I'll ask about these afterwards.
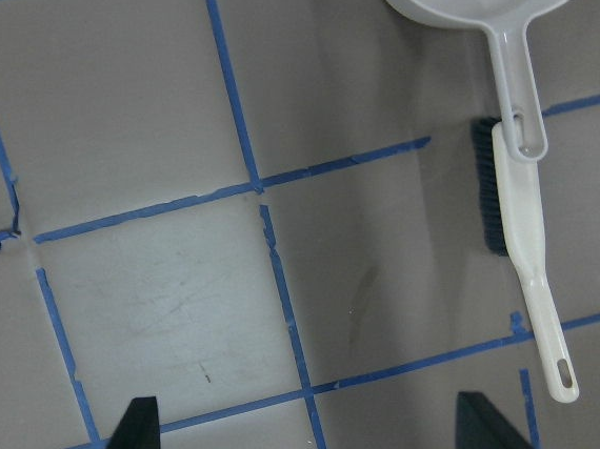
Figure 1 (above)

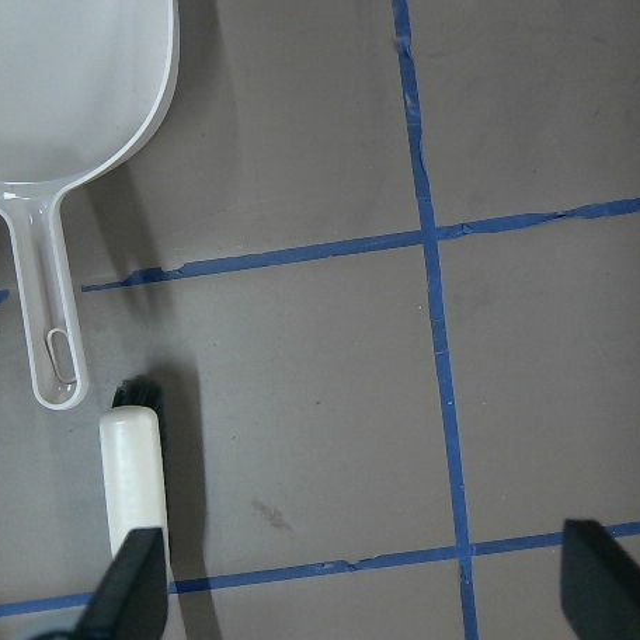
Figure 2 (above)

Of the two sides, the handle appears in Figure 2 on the left.
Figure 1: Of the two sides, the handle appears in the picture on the right.
